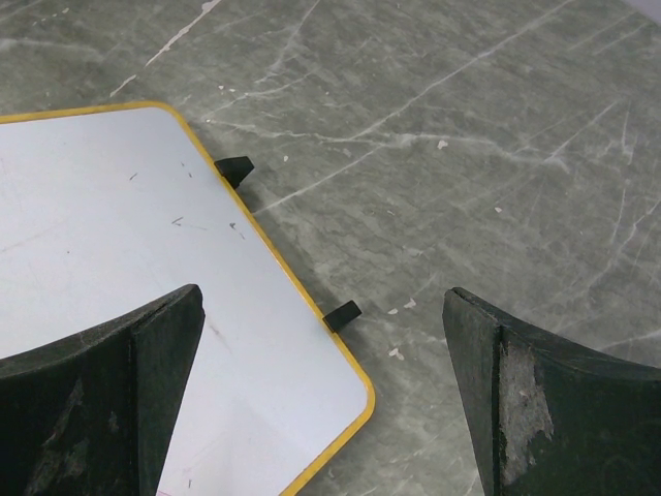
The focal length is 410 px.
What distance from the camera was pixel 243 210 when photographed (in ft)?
1.043

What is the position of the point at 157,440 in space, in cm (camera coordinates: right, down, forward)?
(-4.9, 5.3, 11.0)

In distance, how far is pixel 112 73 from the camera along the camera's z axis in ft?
1.218

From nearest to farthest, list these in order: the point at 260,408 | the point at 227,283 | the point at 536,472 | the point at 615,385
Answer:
the point at 615,385 → the point at 536,472 → the point at 260,408 → the point at 227,283

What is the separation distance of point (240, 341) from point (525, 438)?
0.666ft

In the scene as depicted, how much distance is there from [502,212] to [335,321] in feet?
0.589

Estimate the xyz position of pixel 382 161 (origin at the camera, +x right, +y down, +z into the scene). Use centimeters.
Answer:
(3.9, -7.4, 36.1)

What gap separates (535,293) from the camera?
338mm

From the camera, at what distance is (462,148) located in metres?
0.367

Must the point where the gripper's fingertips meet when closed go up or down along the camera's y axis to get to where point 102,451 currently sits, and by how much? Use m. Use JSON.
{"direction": "down", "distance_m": 0.026}

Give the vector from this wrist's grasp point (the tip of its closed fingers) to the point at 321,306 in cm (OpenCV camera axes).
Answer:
(-1.0, 3.3, 17.9)

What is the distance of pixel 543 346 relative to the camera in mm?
89

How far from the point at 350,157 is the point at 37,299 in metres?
0.249

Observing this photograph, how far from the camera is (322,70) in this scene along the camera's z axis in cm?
38.0

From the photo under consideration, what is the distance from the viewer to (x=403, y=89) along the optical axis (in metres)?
0.378

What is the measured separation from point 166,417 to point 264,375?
0.145 m

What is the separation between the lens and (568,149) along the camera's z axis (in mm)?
371

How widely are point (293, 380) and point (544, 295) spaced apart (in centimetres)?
22.0

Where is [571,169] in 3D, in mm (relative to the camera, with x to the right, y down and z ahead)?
(212, -68, 366)

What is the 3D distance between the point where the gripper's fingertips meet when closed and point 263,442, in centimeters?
13.7

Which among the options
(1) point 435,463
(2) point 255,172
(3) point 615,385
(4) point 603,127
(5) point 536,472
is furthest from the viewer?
(4) point 603,127

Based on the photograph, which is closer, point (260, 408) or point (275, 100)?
point (260, 408)

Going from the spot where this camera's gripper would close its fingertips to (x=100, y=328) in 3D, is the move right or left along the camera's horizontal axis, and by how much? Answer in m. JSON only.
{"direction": "left", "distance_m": 0.055}

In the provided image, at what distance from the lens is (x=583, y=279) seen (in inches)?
13.49

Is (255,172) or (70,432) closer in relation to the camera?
(70,432)

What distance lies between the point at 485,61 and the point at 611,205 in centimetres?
17.7

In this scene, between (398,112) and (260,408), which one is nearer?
(260,408)
